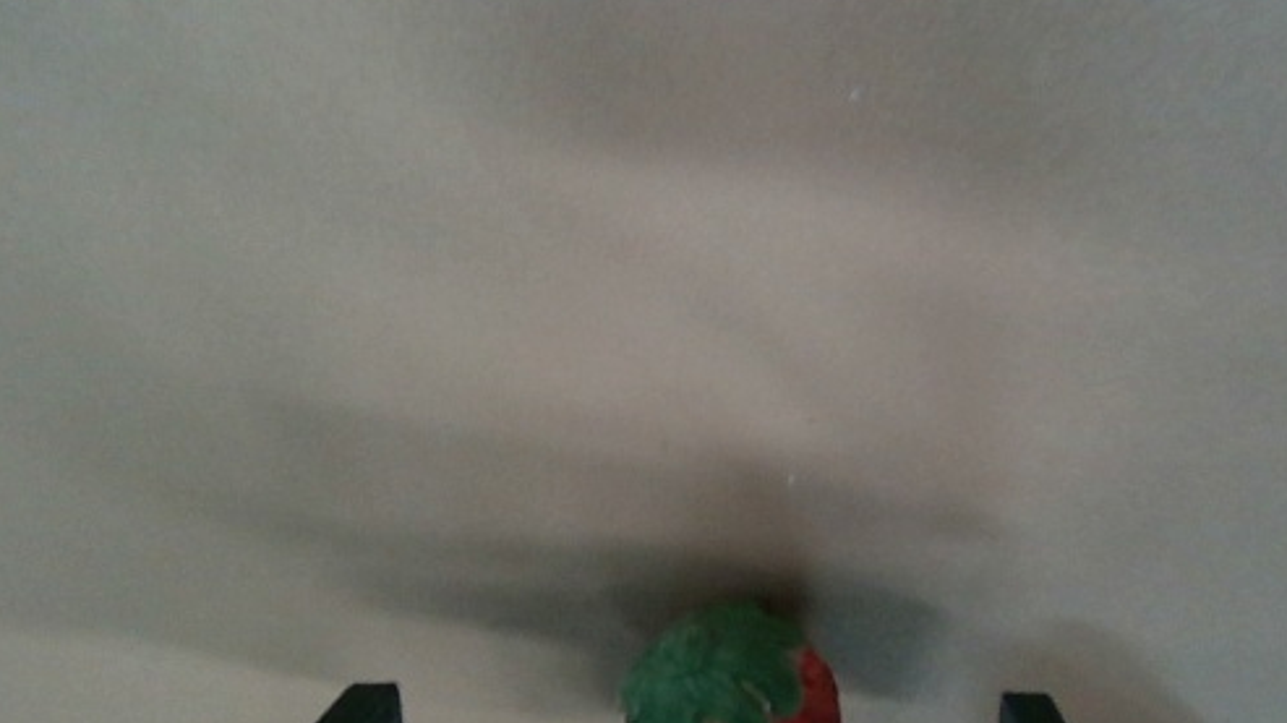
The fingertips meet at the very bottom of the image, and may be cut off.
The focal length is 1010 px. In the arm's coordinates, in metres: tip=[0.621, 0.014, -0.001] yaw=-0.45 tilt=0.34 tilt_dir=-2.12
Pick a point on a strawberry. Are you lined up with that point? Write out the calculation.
Strawberry: at (732, 703)
Spot straight below the gripper: (710, 708)
Offset right in the picture ≈ 0.005 m
Offset up in the picture ≈ 0.020 m
Picture right, in the arm's axes = (cos(yaw), sin(yaw)) = (cos(-0.45), sin(-0.45)) = (0.900, -0.435)
Picture up, in the arm's axes = (-sin(yaw), cos(yaw)) = (0.435, 0.900)
Move = offset right · picture right + offset up · picture up = 0.005 · (0.900, -0.435) + 0.020 · (0.435, 0.900) = (0.013, 0.016) m
Target = tip + move = (0.621, 0.014) + (0.013, 0.016) = (0.634, 0.030) m
Length of the move = √(0.013² + 0.016²) = 0.021 m
Lined up (within 0.02 m)? 0.021 ≥ 0.02, so no
